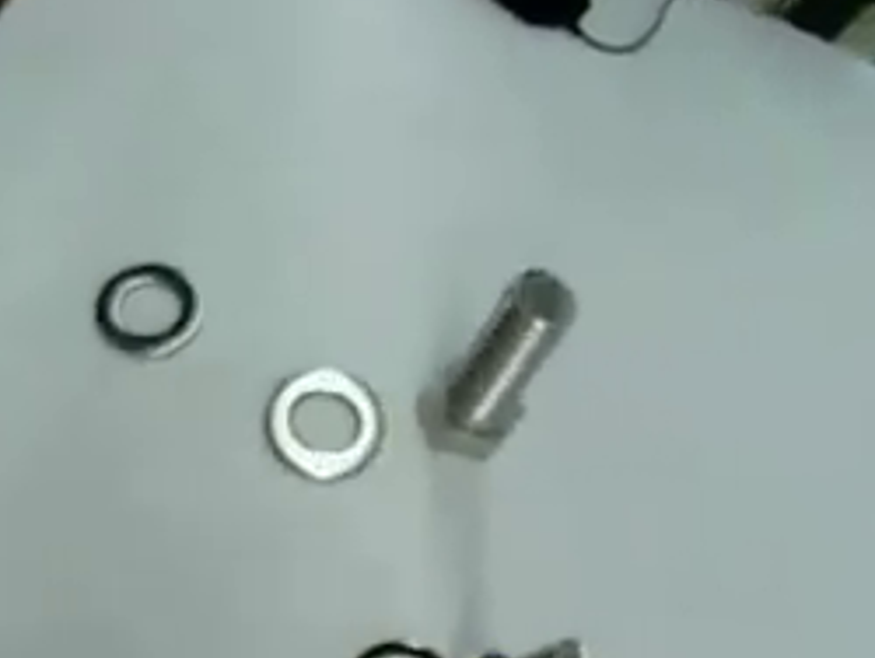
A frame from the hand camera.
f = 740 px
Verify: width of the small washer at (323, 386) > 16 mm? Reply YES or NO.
YES

